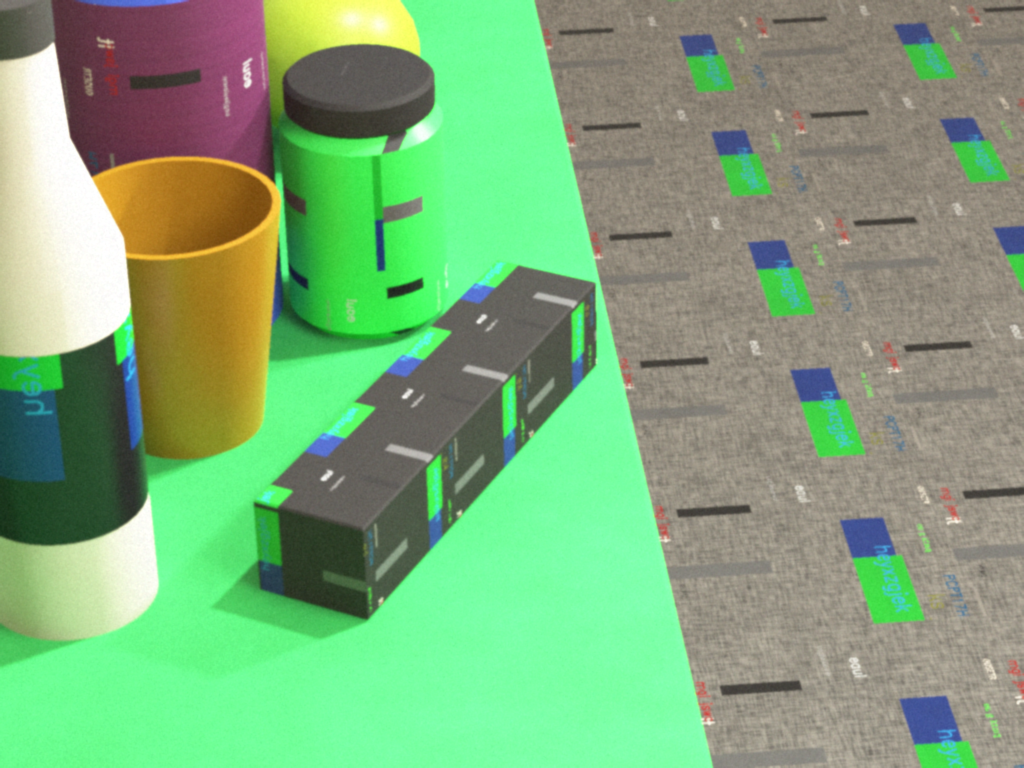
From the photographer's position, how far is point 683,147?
3.166m

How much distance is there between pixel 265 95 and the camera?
1133mm

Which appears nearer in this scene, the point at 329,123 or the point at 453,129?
the point at 329,123

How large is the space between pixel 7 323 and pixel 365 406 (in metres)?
0.165

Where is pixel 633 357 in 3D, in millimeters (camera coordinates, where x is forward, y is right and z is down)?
(2781, 118, -26)

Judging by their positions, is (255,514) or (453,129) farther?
(453,129)

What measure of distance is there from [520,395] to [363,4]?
274 millimetres

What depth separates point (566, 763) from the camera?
0.930 meters

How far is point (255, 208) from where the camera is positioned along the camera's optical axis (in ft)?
3.577

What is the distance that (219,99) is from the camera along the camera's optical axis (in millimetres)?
1104

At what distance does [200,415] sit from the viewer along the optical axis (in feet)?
3.537

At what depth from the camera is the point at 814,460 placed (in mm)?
2618

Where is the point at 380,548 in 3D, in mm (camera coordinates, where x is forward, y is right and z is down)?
(994, -46, 57)

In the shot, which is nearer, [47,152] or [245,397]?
[47,152]

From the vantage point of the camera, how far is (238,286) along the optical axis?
1.051 metres

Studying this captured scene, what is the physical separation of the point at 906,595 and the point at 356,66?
1.392 meters

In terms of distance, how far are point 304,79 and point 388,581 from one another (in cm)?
22.9
